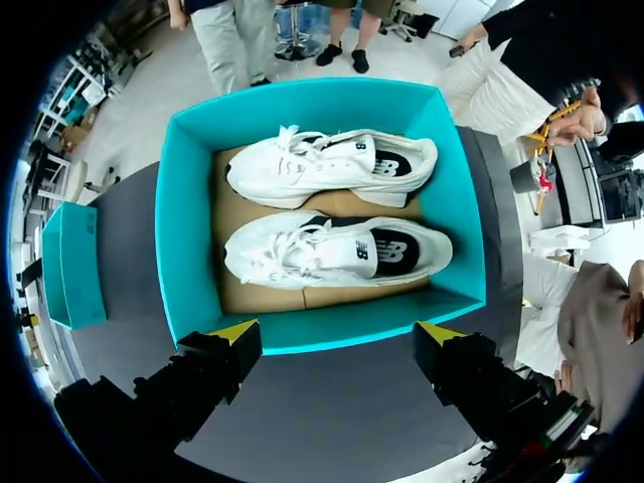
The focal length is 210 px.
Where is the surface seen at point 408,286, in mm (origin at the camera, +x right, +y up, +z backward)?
(116, -63, -331)

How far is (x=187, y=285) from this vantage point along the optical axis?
0.217m

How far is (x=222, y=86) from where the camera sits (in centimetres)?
73.6

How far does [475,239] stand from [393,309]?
0.135 m

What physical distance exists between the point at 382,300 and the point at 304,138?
0.845ft

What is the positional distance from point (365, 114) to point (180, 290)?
1.146 feet

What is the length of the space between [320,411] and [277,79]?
5.408 ft

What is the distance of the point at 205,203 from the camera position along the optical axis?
0.288 m

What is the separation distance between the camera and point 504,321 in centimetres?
36.7

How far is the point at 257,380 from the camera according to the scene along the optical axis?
1.018 feet

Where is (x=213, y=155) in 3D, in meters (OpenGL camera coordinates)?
(-0.222, 0.166, -0.307)

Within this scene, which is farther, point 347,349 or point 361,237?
point 347,349

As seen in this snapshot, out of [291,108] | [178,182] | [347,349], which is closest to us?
[178,182]

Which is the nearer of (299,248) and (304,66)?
(299,248)

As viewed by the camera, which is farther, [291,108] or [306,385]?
[306,385]

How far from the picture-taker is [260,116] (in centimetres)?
23.9

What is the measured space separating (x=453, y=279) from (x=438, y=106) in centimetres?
24.6

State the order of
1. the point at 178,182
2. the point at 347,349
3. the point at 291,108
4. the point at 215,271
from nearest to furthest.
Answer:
the point at 178,182
the point at 291,108
the point at 215,271
the point at 347,349

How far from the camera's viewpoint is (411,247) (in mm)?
283

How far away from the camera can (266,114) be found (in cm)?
23.8

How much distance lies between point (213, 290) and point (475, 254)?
1.224ft

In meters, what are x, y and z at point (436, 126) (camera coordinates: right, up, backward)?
(0.139, 0.171, -0.239)

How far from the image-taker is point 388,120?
29.0 centimetres
